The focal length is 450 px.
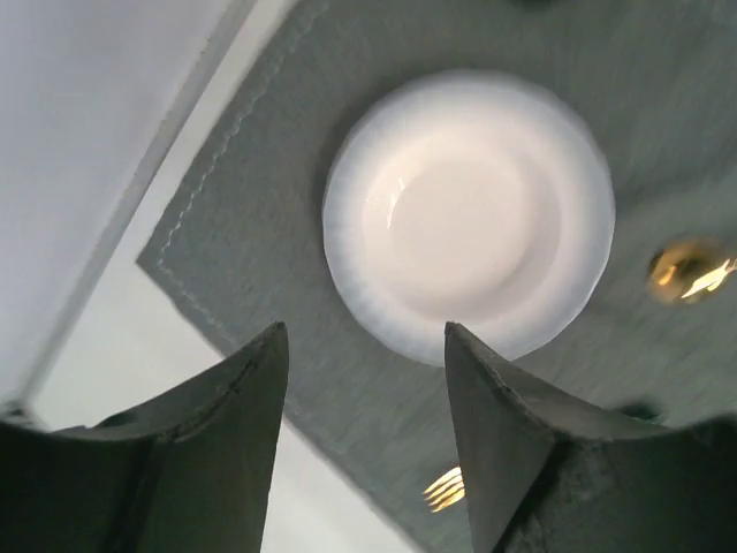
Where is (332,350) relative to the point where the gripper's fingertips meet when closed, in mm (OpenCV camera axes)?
(-34, 50, 266)

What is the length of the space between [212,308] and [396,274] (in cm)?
20.2

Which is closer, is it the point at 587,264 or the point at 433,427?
the point at 587,264

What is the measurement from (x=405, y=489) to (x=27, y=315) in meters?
0.462

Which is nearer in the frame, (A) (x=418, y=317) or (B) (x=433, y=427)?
(A) (x=418, y=317)

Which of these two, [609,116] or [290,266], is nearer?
[609,116]

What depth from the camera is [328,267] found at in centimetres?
37.3

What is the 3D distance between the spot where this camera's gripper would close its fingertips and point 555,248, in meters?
0.223

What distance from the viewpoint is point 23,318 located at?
506 millimetres

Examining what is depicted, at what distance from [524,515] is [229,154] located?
0.423m

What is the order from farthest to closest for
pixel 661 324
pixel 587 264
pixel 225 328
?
pixel 225 328, pixel 661 324, pixel 587 264

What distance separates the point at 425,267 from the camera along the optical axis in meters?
0.370

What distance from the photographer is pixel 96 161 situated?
0.436 m

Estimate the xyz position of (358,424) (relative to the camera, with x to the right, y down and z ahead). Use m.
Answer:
(-0.012, 0.136, 0.415)

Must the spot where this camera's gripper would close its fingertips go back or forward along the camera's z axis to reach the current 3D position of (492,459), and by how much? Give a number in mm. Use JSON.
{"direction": "back", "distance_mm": 58}

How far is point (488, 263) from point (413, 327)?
78 mm

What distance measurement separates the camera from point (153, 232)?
0.470m

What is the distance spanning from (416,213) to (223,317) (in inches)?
8.77

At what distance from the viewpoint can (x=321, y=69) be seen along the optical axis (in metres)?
0.393

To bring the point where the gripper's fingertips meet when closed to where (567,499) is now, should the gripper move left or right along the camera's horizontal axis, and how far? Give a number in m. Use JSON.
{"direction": "right", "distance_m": 0.028}

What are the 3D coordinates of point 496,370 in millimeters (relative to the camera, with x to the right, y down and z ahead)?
(28, 21, 101)

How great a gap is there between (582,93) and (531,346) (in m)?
0.189

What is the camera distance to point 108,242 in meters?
0.495

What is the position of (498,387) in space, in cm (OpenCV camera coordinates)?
(2.6, 2.2, 9.1)

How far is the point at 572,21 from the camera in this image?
0.326 metres

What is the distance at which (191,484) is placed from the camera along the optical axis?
2.71 inches

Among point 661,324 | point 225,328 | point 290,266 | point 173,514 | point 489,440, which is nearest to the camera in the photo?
point 173,514
